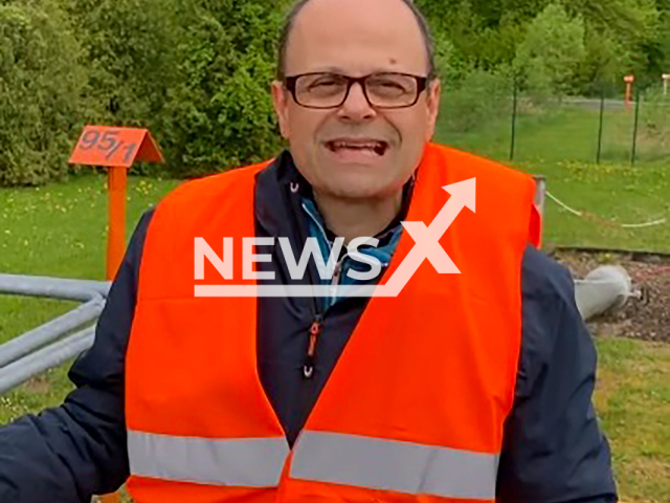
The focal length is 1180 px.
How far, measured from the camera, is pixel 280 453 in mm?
1716

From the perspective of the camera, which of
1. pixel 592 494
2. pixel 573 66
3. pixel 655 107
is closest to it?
pixel 592 494

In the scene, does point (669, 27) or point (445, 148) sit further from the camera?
point (669, 27)

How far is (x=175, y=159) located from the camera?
686 inches

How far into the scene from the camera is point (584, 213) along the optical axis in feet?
43.8

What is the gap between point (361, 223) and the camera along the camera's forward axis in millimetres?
1771

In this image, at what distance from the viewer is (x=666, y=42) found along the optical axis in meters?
42.6

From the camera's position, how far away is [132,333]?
179cm

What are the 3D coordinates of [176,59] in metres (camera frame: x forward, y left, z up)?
(17.19, 2.32, 2.81)

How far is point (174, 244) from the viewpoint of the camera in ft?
5.99

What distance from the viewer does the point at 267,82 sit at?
1633cm

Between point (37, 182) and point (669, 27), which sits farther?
point (669, 27)

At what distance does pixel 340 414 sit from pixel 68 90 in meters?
15.2

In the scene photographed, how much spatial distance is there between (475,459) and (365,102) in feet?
1.76

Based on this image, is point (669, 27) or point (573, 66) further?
point (669, 27)

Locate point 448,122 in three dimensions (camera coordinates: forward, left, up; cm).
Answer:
(2056, -199, 226)

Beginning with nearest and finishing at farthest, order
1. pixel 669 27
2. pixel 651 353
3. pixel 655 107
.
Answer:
pixel 651 353 < pixel 655 107 < pixel 669 27

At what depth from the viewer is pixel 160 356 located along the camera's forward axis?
69.3 inches

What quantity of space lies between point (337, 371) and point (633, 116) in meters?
20.8

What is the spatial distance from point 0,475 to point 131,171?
15679mm

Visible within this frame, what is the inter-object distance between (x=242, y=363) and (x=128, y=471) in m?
0.32

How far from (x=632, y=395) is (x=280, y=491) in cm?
490

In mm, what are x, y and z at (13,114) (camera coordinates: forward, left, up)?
(15531, 4252, 1805)
